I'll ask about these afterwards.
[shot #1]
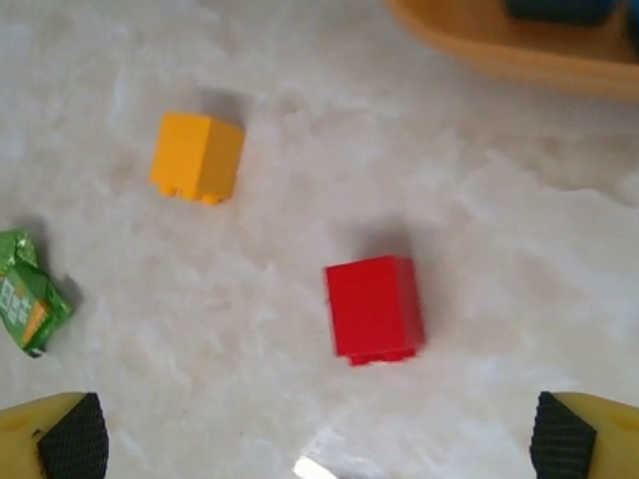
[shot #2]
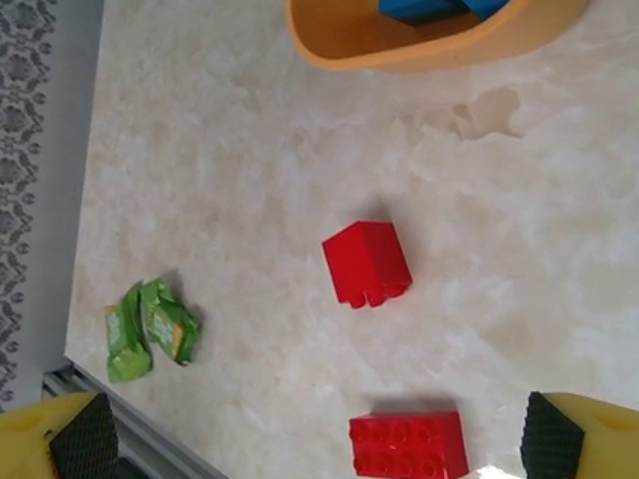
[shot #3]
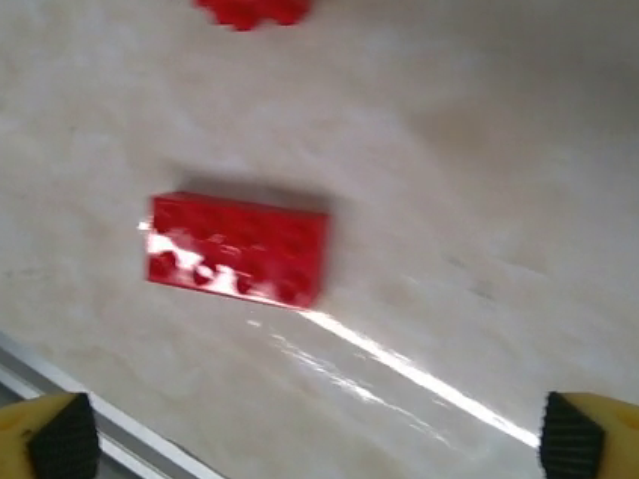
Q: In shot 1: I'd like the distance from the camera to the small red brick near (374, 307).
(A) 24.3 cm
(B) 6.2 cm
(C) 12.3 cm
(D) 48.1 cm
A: A
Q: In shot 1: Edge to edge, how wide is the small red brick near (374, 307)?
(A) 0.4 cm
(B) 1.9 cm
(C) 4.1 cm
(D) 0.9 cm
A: C
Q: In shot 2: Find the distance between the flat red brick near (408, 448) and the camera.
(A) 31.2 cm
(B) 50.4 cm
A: A
